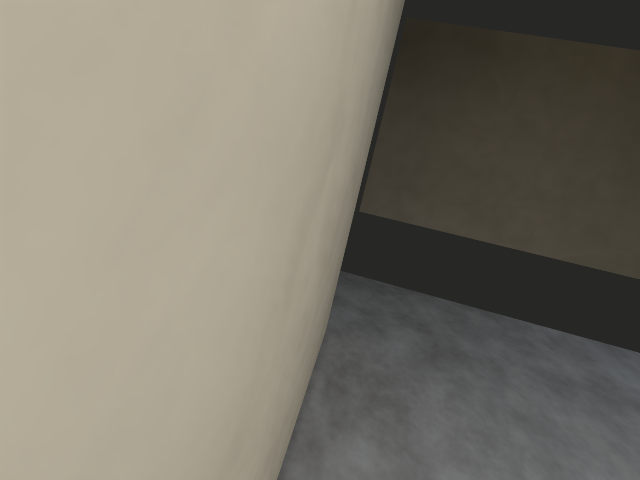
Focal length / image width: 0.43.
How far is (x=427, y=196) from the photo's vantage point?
4.998m

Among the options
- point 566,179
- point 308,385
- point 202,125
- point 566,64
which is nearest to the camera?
point 202,125

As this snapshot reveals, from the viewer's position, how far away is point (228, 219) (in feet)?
0.660

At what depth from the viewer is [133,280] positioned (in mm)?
128

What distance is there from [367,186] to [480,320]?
3089 millimetres

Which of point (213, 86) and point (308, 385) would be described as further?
point (308, 385)

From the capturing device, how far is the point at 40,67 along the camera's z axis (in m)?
0.076

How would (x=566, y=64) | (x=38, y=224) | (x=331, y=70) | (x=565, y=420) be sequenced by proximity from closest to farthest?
1. (x=38, y=224)
2. (x=331, y=70)
3. (x=565, y=420)
4. (x=566, y=64)

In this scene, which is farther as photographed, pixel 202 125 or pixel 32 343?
pixel 202 125

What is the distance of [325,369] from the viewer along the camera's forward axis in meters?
1.813

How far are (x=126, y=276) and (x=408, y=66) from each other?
17.253ft

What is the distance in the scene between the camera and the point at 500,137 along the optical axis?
446.5 cm

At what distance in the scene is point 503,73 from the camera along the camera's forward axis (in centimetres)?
418.9

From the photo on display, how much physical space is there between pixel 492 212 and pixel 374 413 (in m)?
4.402

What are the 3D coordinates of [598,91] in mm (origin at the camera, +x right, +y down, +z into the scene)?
(3878, -2068, 4021)

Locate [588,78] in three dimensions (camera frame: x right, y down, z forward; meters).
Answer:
(3.717, -2.236, 3.998)

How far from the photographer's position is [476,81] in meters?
4.293

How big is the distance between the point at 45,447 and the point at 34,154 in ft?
0.348

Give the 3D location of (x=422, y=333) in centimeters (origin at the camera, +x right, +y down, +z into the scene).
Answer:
(82.7, 75.5, 233.1)

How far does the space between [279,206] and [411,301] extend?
2.688m

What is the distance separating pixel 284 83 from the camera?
0.236 meters

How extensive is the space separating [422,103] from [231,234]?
5.116m

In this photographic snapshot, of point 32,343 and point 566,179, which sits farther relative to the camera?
point 566,179
